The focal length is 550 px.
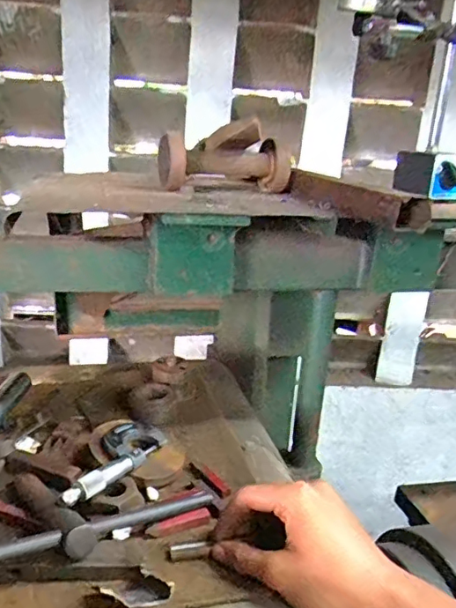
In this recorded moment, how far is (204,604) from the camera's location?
366 millimetres

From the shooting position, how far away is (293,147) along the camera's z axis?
1.445 m

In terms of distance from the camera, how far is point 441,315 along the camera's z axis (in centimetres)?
169.8

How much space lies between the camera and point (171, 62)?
1.373m

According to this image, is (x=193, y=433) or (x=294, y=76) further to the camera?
(x=294, y=76)

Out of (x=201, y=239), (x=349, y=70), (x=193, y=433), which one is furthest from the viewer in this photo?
(x=349, y=70)

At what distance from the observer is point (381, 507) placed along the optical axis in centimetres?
192.0

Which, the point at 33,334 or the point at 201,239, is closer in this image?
the point at 201,239

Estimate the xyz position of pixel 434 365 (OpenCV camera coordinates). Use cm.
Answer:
(70.1, 21.1, 188.9)

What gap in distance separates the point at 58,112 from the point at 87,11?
0.781ft

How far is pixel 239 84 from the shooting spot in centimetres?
139.9

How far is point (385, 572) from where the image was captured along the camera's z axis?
14.15 inches

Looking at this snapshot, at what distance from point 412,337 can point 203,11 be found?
107.4 cm

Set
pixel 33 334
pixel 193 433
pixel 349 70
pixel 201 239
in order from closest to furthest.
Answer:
pixel 201 239 → pixel 193 433 → pixel 349 70 → pixel 33 334

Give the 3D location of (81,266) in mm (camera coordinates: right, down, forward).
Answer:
(-145, -36, 545)

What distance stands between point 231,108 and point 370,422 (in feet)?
3.599

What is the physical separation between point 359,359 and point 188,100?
0.914m

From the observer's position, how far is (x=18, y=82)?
1.373 metres

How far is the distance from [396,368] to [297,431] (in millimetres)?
1085

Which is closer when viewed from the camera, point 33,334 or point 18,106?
point 18,106

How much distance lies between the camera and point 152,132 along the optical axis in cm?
144.6

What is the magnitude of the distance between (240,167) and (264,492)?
0.376m

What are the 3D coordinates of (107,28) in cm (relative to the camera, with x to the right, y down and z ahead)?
(-27.9, -63.3, 131.0)
